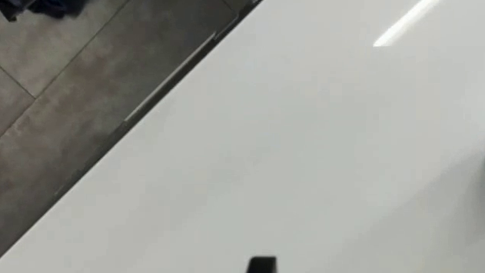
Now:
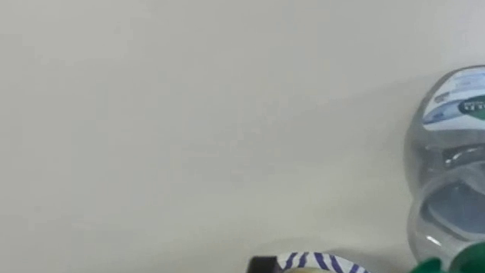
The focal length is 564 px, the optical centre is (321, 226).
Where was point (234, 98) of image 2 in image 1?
[314, 231]
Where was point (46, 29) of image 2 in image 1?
[124, 233]
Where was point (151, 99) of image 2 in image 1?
[237, 259]
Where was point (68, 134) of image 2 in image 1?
out of view
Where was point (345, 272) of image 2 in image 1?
out of view
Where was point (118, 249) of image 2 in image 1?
out of view
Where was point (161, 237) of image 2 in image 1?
out of view
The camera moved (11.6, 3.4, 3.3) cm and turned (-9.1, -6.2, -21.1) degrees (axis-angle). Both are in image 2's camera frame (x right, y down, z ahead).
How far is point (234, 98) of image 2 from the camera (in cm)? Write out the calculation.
Same point in image 1: (314, 231)
Lens distortion: small
With the camera's turn undone = (314, 231) rotated by (9.1, 6.2, 21.1) degrees = (389, 151)
Disparity in x = 389 - 234 = 155 px
Pixels from centre = 389 - 321 = 68 px
Depth = (focal length * move right - pixels from centre * move ahead) / disparity = (564 * 11.6 - 68 * 3.3) / 155 = (6542.4 - 224.4) / 155 = 6318 / 155 = 40.8 cm
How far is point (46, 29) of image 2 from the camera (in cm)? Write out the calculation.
Same point in image 1: (124, 233)
Lens distortion: small
With the camera's turn undone = (124, 233) rotated by (9.1, 6.2, 21.1) degrees = (213, 86)
Disparity in x = 213 - 46 = 167 px
Pixels from centre = 213 - 321 = -108 px
Depth = (focal length * move right - pixels from centre * move ahead) / disparity = (564 * 11.6 - (-108) * 3.3) / 167 = (6542.4 - (-356.4)) / 167 = 6898.8 / 167 = 41.3 cm
